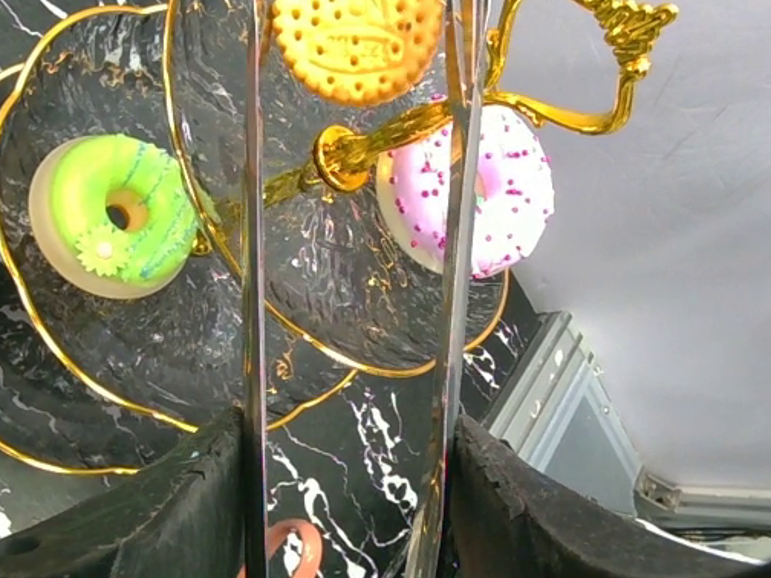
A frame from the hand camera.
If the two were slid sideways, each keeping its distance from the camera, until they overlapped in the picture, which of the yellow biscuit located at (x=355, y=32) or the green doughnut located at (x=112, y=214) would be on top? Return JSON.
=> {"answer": "the yellow biscuit"}
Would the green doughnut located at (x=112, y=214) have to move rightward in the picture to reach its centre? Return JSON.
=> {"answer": "yes"}
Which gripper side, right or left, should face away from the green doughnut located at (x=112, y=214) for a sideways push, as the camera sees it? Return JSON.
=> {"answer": "right"}
